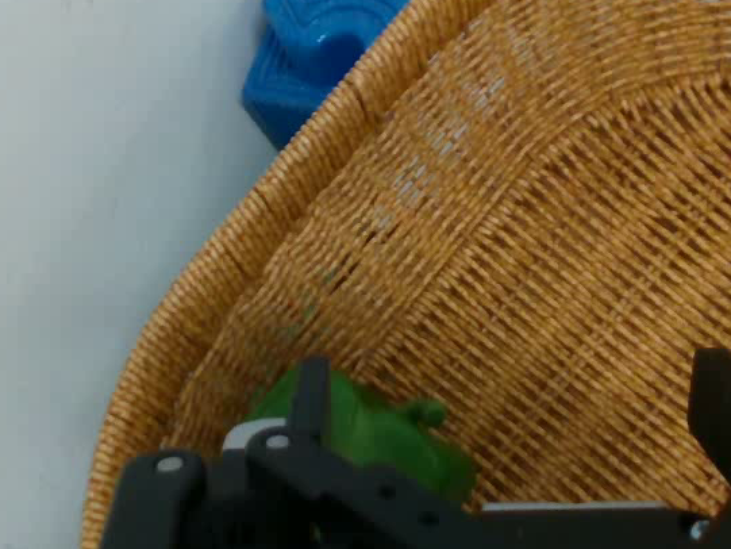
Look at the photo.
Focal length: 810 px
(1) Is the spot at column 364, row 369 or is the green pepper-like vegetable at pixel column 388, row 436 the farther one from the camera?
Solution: The spot at column 364, row 369
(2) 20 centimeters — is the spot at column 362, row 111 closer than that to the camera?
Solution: No
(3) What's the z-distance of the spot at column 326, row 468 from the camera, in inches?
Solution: 4.9 inches
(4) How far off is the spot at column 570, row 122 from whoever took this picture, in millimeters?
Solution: 309 millimeters
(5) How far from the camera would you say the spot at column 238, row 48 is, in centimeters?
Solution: 46.5 centimeters
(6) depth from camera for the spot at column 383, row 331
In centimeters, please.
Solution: 29.8 centimeters
